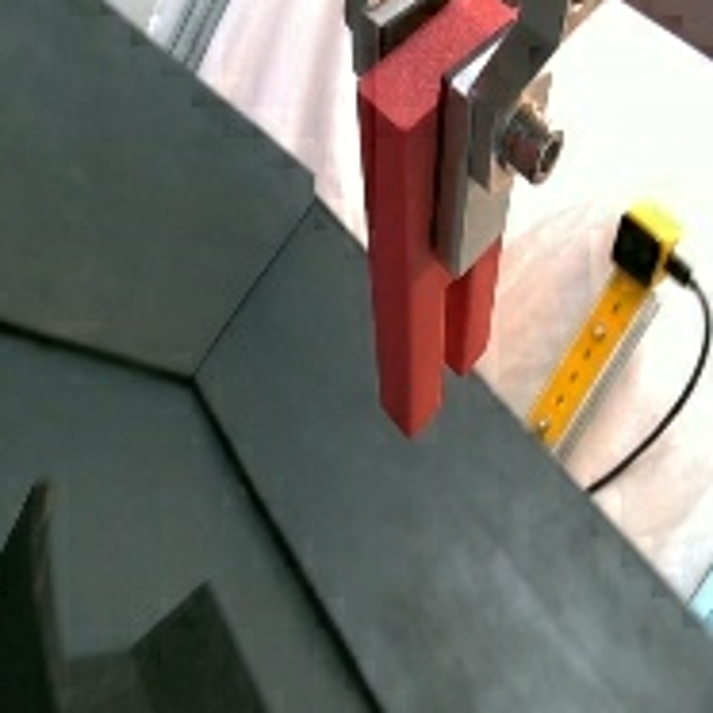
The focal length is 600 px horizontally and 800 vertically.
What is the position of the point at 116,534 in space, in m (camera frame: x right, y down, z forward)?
(-0.133, 0.074, 0.345)

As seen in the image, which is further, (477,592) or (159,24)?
(159,24)

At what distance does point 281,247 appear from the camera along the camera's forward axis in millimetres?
611

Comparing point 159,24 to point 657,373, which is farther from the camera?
point 159,24

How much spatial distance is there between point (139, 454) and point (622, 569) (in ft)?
1.118

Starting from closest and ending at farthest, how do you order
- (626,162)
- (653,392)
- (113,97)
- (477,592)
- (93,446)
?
(93,446) < (477,592) < (113,97) < (653,392) < (626,162)

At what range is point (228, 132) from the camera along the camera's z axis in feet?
1.849

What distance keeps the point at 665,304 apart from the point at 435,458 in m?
0.259

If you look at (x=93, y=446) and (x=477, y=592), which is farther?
(x=477, y=592)

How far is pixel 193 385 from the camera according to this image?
1.719 ft

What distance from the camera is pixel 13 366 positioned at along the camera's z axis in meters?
0.388

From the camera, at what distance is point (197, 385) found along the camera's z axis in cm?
51.8

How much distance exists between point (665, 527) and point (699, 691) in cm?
14.4

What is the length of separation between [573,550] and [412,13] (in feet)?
1.222

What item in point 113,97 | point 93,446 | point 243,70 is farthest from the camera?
point 243,70

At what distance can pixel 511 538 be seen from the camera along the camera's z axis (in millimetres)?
433

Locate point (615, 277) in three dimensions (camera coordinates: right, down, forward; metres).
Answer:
(0.229, -0.052, 0.516)

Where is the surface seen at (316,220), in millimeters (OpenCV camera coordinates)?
(-41, -108, 632)

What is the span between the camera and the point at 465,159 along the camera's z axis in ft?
0.380

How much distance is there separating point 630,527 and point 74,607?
1.427ft

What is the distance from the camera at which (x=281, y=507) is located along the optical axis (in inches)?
17.68

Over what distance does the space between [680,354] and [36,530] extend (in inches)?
20.23

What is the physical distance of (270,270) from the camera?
592mm
